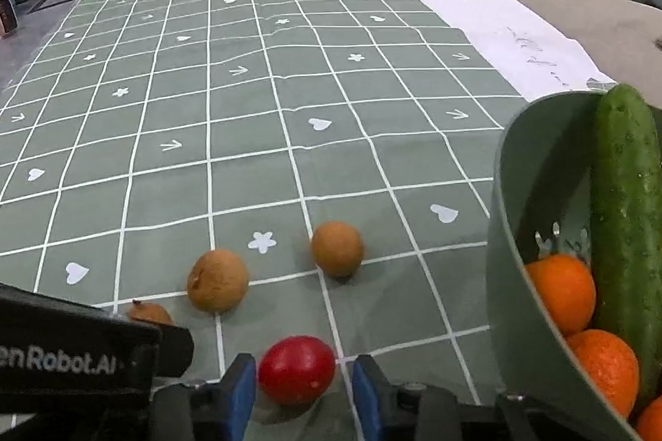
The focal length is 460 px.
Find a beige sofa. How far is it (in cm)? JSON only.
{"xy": [617, 6], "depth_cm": 53.1}
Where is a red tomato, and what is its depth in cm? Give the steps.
Pixel: (296, 370)
Edges: (266, 398), (327, 344)
Apparent size = √((327 − 266)² + (398 − 344)²) = 81 px
True size ≈ 3.0 cm
Distance = focal length × true size / apparent size = 460 × 3.0 / 81 = 17.0 cm
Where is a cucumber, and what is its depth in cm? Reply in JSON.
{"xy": [627, 225], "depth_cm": 15.0}
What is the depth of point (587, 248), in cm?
21.5
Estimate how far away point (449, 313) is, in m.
0.196
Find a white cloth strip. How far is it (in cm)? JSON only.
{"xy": [483, 6], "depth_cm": 46.6}
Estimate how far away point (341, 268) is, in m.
0.203
